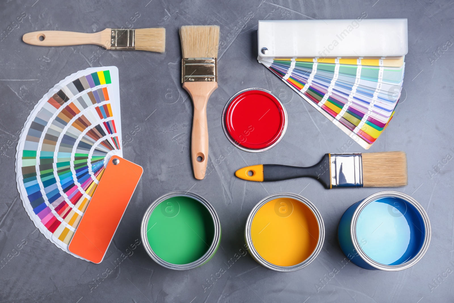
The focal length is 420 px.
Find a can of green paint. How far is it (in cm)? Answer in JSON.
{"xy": [180, 230], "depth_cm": 55.8}
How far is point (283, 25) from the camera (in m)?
0.592
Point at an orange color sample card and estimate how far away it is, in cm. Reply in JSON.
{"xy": [105, 209], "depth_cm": 59.3}
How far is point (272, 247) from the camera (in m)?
0.554
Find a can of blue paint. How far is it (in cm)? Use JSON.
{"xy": [385, 231], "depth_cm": 56.6}
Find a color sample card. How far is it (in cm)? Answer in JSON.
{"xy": [69, 149], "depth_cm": 60.3}
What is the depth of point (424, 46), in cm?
62.3
